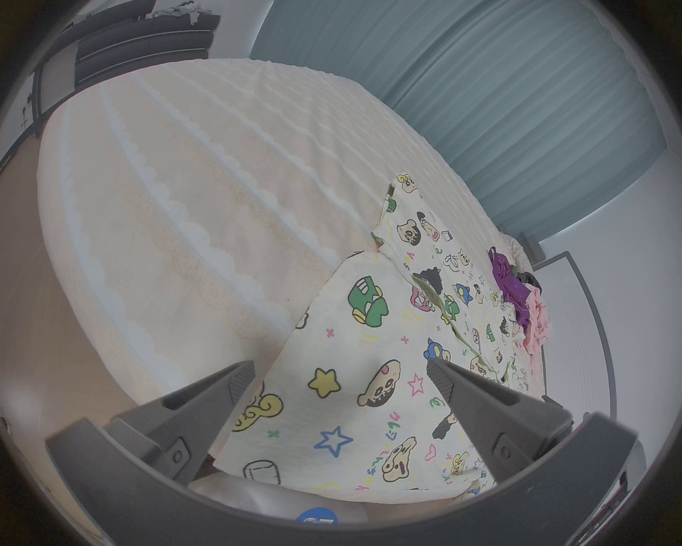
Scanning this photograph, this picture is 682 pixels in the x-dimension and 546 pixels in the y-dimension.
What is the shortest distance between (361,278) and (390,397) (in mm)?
112

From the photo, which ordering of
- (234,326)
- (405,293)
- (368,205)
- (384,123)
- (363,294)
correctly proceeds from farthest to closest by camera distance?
(384,123) → (368,205) → (405,293) → (363,294) → (234,326)

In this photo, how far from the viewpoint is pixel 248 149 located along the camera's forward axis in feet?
0.58

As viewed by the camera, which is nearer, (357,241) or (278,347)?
(278,347)

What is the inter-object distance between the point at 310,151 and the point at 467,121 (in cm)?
146.7

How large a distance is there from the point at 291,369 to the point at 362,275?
104mm

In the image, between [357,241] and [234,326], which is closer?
[234,326]

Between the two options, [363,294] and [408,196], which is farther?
[408,196]

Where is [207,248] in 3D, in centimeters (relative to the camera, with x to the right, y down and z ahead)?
(-9.7, -1.8, 11.6)

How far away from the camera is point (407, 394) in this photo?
0.15 meters

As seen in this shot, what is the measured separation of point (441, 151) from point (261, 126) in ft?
4.81

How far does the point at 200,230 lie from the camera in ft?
0.39

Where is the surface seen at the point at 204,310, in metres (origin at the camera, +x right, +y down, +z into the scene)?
(-0.088, 0.024, 0.101)

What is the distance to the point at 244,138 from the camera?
0.586 feet

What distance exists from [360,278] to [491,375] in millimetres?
317

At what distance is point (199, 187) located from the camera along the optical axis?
0.13 metres

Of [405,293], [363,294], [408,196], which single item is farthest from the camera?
[408,196]

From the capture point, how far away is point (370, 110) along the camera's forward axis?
22.32 inches

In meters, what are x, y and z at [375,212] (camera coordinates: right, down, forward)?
(0.049, -0.085, 0.249)

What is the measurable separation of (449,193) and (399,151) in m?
0.26

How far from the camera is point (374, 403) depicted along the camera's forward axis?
5.11 inches

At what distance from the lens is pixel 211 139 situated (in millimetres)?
153

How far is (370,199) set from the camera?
257 millimetres
